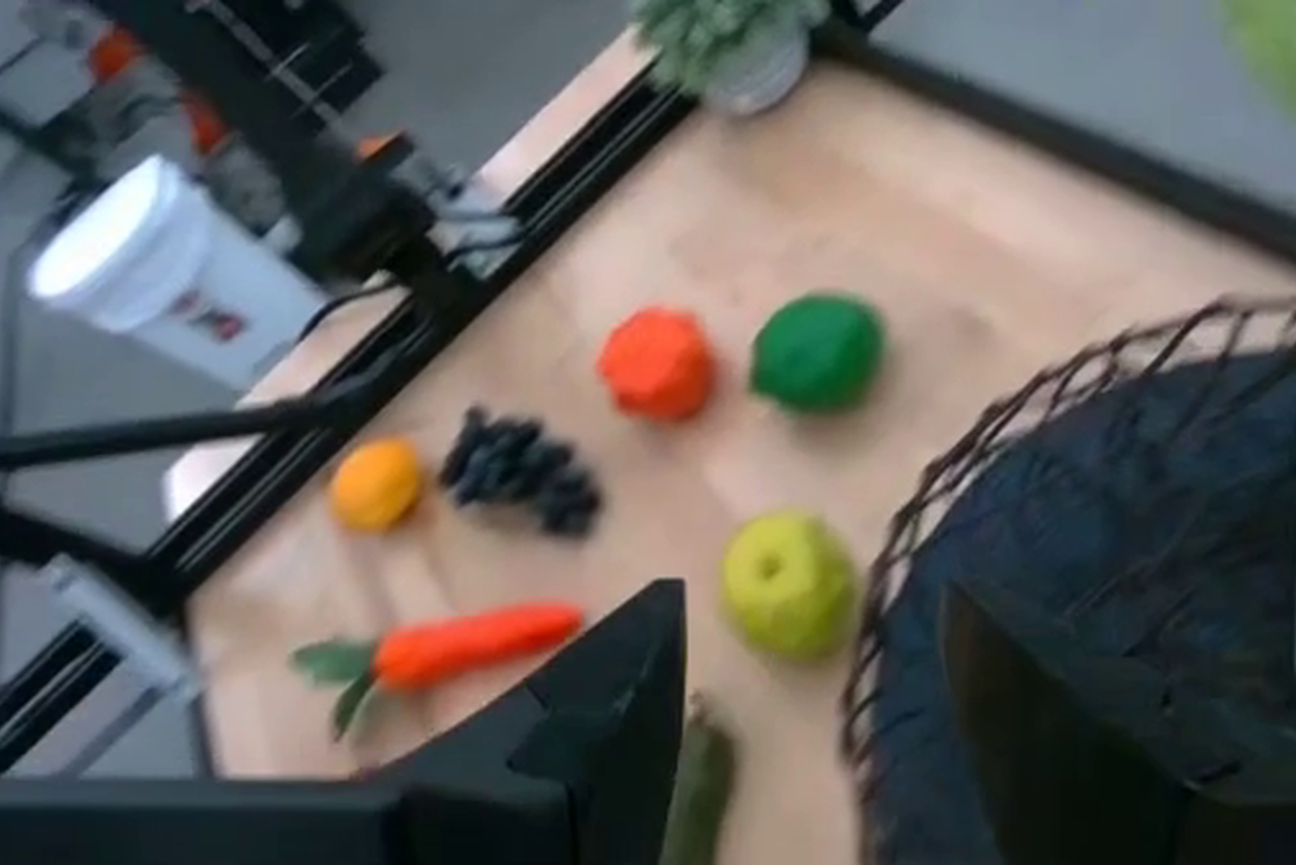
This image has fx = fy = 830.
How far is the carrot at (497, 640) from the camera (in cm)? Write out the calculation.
True size: about 13.9 cm
Opposite edges: (374, 666), (578, 624)
Size in the image = sqrt((578 - 374)^2 + (666 - 624)^2) = 208 px
Depth = focal length * true size / size in the image = 830 * 13.9 / 208 = 55.5 cm
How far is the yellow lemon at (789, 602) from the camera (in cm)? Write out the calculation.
True size: about 7.1 cm
Opposite edges: (789, 512), (789, 655)
Size in the image = 655 - 512 = 143 px
Depth = focal length * true size / size in the image = 830 * 7.1 / 143 = 41.2 cm
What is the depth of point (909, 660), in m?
0.340
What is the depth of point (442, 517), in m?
0.629
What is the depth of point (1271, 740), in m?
0.063
